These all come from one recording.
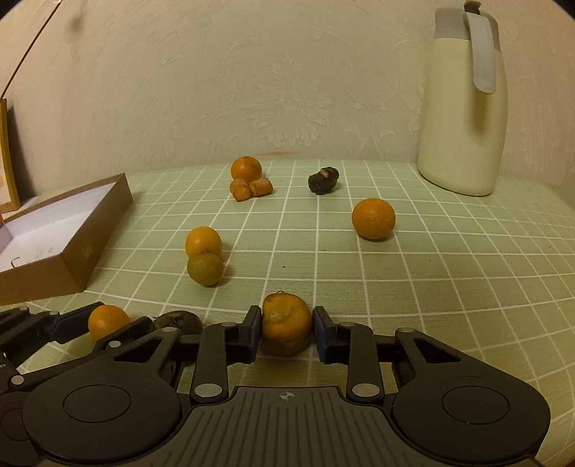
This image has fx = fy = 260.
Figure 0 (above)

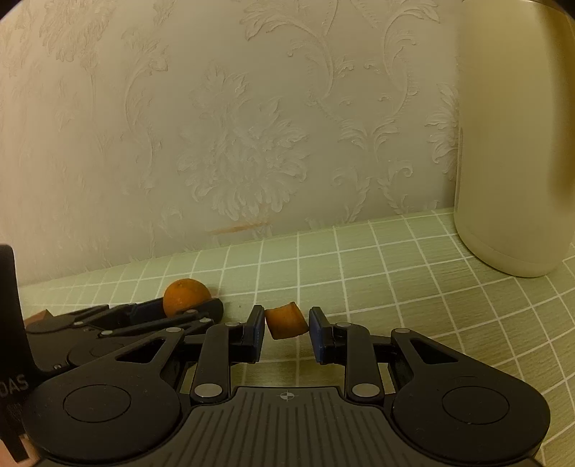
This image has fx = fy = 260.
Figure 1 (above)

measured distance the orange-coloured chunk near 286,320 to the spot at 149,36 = 27.8 centimetres
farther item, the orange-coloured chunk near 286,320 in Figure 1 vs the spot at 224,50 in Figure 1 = The spot at 224,50 in Figure 1
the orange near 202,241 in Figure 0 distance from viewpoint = 21.2 centimetres
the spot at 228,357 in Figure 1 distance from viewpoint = 7.3 centimetres
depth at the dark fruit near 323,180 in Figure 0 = 30.7 centimetres
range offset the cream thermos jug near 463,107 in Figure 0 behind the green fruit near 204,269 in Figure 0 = 5.0 centimetres
